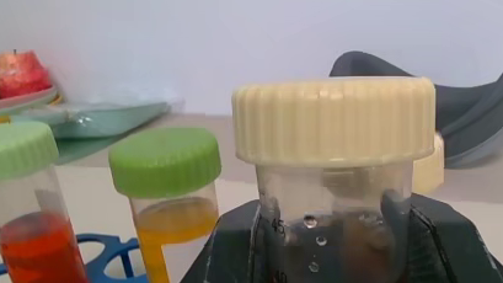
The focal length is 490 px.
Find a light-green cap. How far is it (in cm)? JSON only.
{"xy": [167, 161], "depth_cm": 13.7}
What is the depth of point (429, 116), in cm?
7.4
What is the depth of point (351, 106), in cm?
6.7
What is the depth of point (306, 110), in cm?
6.8
